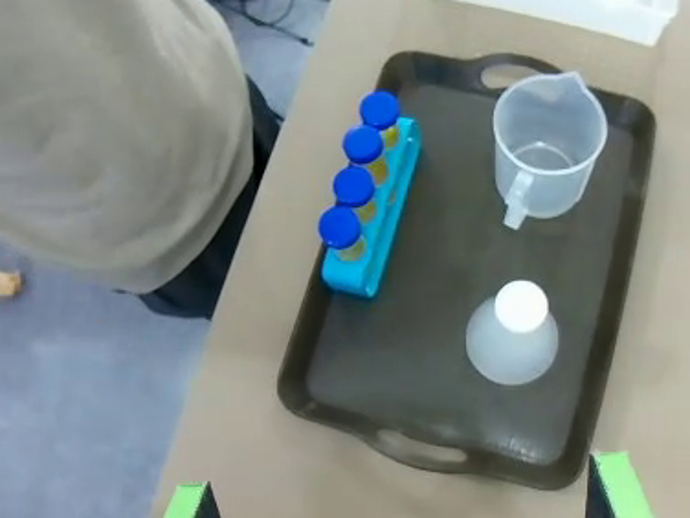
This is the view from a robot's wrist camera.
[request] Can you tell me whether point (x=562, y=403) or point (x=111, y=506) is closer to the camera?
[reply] point (x=562, y=403)
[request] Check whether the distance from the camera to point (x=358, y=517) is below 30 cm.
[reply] no
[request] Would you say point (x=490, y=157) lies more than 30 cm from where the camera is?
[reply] yes
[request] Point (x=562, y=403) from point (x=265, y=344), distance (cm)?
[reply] 29.1
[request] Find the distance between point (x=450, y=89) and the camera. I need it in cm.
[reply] 69.1
